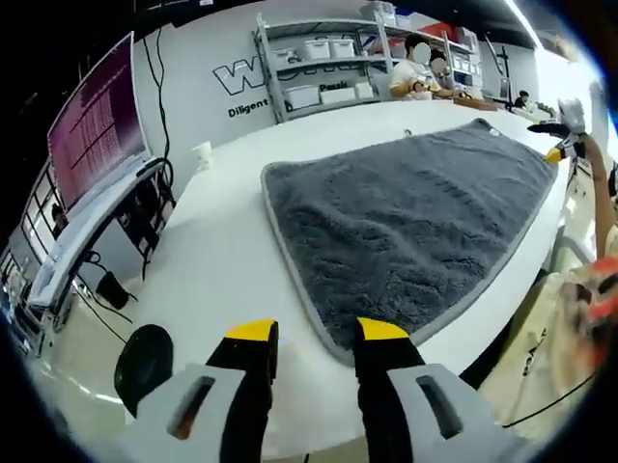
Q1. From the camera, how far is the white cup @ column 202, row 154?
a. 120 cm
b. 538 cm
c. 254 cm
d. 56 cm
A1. d

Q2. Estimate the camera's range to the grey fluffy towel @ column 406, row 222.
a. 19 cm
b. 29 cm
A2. a

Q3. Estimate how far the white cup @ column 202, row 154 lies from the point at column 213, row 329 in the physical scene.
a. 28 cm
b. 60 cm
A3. b

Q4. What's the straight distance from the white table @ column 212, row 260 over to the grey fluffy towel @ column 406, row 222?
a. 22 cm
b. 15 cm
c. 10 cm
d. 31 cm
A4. a

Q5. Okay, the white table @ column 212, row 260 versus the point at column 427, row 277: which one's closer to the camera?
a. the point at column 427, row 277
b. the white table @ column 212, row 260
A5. a

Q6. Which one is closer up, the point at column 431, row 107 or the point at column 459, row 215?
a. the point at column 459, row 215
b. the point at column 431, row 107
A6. a

